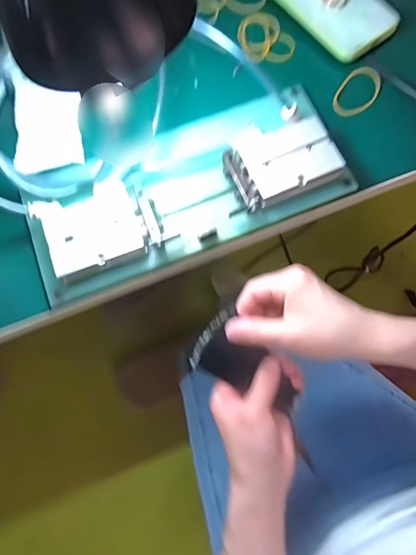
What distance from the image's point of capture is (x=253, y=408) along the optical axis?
0.328m

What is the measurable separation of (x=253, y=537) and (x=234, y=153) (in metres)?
0.307

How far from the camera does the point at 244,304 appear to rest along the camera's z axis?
1.096ft

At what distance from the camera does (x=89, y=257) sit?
319 millimetres

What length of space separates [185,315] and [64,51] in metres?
0.929

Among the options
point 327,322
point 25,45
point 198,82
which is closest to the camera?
point 25,45

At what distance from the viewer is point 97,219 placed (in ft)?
1.087

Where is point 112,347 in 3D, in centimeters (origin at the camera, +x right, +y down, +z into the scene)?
(-24.7, 17.9, 103.4)

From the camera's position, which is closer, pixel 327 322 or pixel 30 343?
pixel 327 322

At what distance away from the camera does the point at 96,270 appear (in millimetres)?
328

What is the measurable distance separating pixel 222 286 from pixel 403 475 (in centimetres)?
63.3

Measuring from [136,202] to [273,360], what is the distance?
17.4 cm

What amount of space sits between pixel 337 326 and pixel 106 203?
0.211 m

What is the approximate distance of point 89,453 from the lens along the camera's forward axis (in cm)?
95.9

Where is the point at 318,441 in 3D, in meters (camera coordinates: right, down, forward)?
(0.146, 0.217, 0.530)

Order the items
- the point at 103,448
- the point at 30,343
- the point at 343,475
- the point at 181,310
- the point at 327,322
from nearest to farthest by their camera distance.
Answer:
1. the point at 327,322
2. the point at 343,475
3. the point at 30,343
4. the point at 103,448
5. the point at 181,310

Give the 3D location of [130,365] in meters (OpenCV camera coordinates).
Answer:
(-0.205, 0.232, 1.057)

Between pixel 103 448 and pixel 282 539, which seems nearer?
pixel 282 539

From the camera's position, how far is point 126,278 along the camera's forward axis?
343 mm

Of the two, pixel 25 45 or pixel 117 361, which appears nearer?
pixel 25 45

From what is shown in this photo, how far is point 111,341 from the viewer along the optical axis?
103.2cm

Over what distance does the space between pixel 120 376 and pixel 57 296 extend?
2.481 feet

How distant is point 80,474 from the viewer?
3.061 ft
